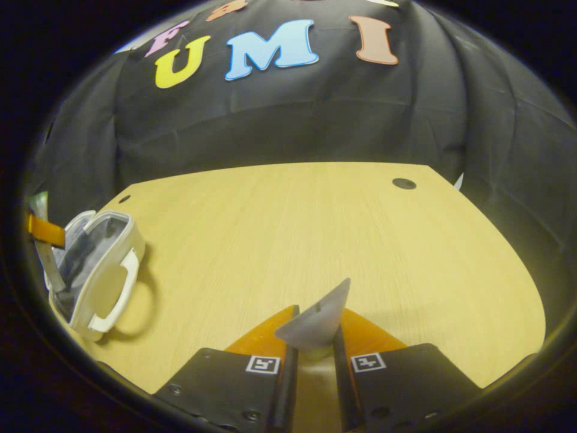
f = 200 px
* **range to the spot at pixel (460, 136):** 0.461 metres
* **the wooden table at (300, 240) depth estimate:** 0.273 metres
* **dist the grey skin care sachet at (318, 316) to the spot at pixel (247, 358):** 0.043 metres
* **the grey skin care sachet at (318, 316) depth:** 0.081 metres
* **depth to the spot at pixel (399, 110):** 0.504 metres
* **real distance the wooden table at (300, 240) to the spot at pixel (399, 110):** 0.615 metres
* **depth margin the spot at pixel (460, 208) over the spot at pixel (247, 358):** 0.216 metres
